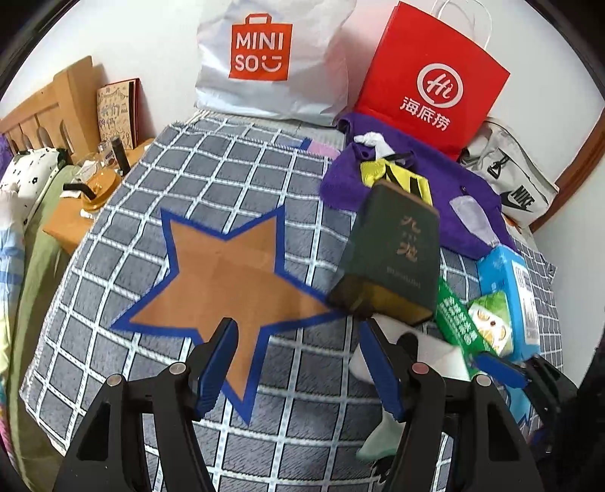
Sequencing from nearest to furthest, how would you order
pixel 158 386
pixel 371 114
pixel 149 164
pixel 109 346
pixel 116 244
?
pixel 158 386 < pixel 109 346 < pixel 116 244 < pixel 149 164 < pixel 371 114

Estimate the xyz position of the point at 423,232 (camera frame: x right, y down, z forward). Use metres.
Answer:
(0.108, -0.026, 0.181)

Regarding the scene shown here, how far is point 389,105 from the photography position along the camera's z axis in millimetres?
310

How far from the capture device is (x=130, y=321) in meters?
0.149

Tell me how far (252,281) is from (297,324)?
0.170 feet

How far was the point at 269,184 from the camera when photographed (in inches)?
9.90

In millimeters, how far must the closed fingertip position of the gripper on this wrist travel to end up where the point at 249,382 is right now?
69

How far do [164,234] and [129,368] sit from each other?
12.5 centimetres

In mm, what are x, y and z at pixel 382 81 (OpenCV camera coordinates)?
(137, -296, 276)

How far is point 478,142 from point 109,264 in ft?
2.062

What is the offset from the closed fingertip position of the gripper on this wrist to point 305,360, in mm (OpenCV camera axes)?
(5, 41, 40)

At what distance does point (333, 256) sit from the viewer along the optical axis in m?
0.221

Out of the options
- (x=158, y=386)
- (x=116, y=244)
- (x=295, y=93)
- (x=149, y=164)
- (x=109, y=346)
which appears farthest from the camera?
(x=295, y=93)

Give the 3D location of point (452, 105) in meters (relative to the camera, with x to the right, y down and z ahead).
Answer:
(0.265, -0.270, 0.264)

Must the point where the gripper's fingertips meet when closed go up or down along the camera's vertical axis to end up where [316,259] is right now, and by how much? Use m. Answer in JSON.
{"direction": "up", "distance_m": 0.038}

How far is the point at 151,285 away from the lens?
16.9cm

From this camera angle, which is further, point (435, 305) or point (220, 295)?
point (220, 295)

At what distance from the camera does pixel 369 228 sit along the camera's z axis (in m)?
0.171

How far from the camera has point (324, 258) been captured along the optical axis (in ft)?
0.716

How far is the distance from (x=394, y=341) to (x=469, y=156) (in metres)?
0.450

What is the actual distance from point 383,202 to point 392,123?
26.4 centimetres

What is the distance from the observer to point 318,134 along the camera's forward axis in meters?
0.328

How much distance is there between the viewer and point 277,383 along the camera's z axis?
157 millimetres

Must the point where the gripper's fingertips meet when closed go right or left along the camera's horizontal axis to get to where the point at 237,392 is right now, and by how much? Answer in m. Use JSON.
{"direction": "left", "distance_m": 0.045}

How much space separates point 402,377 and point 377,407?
0.125 metres

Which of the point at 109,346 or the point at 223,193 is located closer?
the point at 109,346

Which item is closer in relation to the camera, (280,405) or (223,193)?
(280,405)
